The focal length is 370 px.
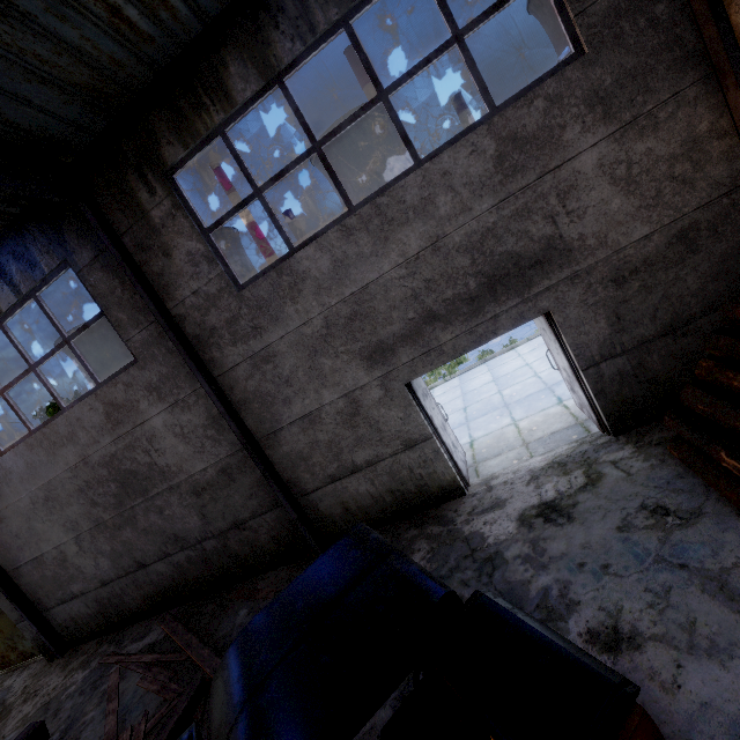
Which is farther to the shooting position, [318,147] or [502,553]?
[318,147]

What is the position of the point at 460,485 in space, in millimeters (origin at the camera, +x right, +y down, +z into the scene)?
(1529, 1939, 6234)

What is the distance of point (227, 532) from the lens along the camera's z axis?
741 centimetres

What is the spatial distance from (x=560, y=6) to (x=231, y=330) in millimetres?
6110

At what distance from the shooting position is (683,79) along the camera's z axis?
432 centimetres

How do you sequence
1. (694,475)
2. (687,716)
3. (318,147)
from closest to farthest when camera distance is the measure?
(687,716) → (694,475) → (318,147)

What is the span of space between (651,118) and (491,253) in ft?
7.59

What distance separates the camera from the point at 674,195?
182 inches

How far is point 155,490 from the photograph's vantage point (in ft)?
24.4

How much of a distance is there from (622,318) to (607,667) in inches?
175

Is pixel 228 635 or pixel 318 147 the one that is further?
pixel 228 635

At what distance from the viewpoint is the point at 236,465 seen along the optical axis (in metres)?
6.93

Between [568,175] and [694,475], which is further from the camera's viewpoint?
[568,175]

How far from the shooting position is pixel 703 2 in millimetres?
3990

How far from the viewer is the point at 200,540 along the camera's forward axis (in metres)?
7.60

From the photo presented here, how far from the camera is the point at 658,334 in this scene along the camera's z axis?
16.7 ft

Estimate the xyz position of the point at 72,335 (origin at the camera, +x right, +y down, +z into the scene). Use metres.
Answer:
(-5.51, -0.63, 6.85)

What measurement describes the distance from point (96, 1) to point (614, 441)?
28.2 ft

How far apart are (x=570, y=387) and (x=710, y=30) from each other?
4.74m

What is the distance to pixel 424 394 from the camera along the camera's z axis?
6.72 metres

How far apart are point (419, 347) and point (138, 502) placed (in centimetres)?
660

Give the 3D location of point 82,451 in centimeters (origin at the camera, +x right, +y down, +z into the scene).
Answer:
(-582, 165, 750)

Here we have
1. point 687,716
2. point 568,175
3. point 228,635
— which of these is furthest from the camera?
point 228,635
